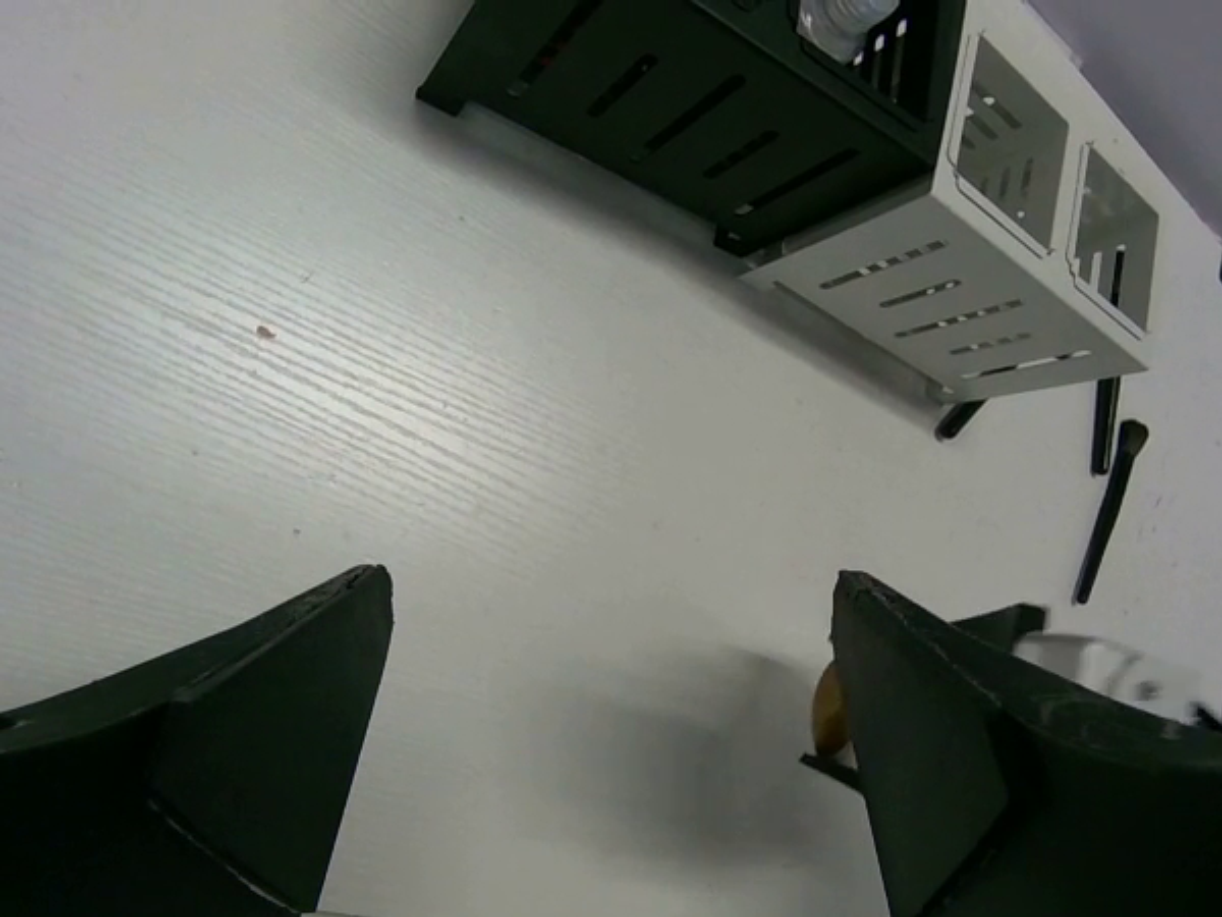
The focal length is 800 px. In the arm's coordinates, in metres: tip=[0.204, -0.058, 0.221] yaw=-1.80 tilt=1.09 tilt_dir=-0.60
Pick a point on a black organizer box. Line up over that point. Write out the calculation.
Black organizer box: pixel (699, 100)
Spot straight below the gripper: (333, 576)
Gap right in the picture ~ 0.111 m
Gap up in the picture ~ 0.189 m
Picture right, in the arm's axes = (cos(yaw), sin(yaw)) = (cos(-1.80), sin(-1.80)) = (-0.227, -0.974)
Picture up, in the arm's axes = (-sin(yaw), cos(yaw)) = (0.974, -0.227)
Move = gap right * picture right + gap up * picture up = 0.111 * (-0.227, -0.974) + 0.189 * (0.974, -0.227) = (0.159, -0.151) m
New position = tip + move = (0.204, -0.058) + (0.159, -0.151) = (0.363, -0.209) m
Distance to move = sqrt(0.159**2 + (-0.151)**2) = 0.219 m
Lined up before the move (within 0.02 m)? 0.219 >= 0.02, so no
